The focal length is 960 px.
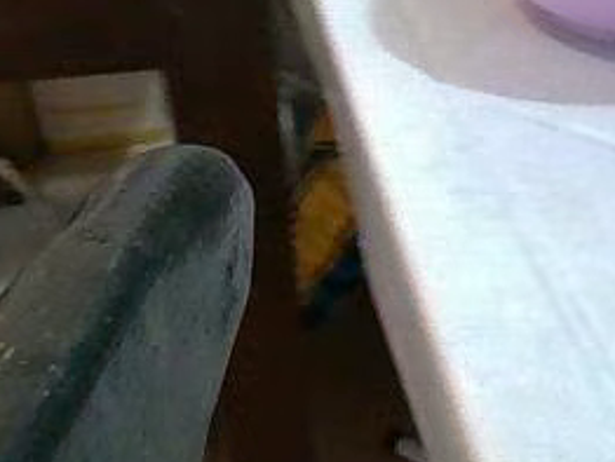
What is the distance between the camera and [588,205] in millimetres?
241

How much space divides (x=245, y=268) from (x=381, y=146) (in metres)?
0.175

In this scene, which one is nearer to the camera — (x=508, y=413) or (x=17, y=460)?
(x=17, y=460)

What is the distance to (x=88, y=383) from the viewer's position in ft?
0.222

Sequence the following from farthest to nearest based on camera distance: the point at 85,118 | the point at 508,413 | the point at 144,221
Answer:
the point at 85,118 > the point at 508,413 > the point at 144,221

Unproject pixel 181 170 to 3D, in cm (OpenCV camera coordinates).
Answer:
(-1.2, -0.6, 9.4)

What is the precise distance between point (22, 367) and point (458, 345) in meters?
0.146

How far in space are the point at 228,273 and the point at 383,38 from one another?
9.94 inches

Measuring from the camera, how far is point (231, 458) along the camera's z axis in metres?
0.746

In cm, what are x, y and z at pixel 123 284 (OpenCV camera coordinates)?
(-1.3, 0.4, 7.5)

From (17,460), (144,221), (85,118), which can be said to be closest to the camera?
(17,460)

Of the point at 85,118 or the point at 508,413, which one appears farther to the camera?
the point at 85,118

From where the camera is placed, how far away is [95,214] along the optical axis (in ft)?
0.285

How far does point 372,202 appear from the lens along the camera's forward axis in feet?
0.886

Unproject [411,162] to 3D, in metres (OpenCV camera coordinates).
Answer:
(0.029, -0.019, 0.267)

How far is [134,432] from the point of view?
2.97 inches

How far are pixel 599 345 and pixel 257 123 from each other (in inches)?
14.96

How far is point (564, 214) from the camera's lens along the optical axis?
0.781 feet

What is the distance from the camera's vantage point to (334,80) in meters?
0.333

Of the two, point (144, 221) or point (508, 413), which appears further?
point (508, 413)

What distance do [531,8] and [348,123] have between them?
97 millimetres

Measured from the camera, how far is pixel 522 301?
0.696ft
